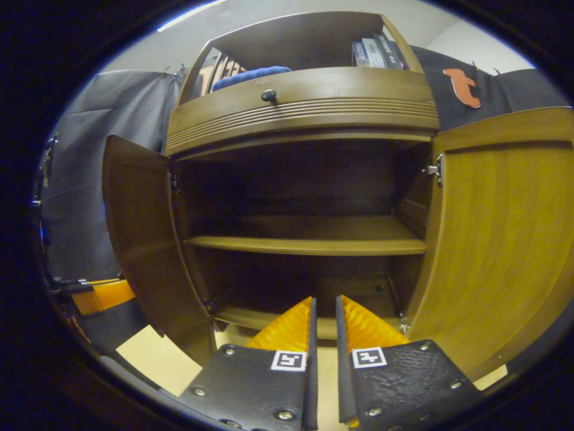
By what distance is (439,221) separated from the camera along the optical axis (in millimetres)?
200

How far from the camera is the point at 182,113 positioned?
0.310 m

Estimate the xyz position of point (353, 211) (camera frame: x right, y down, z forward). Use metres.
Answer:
(0.188, -0.015, 0.523)

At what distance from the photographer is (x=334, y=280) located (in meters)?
0.607

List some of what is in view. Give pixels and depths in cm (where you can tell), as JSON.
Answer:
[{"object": "bare shelf", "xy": [307, 239], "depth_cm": 35.1}, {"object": "blue cloth", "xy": [248, 75]}, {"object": "round knob", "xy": [268, 95], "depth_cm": 24.0}, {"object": "brown wooden shoe cabinet", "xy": [301, 113], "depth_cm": 24.3}]

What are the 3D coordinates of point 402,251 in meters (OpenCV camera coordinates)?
(0.186, 0.067, 0.265)

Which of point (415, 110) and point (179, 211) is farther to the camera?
point (179, 211)

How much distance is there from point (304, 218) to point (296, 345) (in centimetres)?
43.3

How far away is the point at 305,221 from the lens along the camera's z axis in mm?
481

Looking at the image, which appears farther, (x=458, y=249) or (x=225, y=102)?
(x=225, y=102)

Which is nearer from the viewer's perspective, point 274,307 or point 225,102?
point 225,102

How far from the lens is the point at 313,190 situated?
0.543m

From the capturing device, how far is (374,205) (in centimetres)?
50.4

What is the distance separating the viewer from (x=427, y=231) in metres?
0.250

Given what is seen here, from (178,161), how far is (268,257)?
48.1 centimetres

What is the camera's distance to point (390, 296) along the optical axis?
472mm

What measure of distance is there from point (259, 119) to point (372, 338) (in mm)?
320

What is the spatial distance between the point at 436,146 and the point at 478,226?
146mm
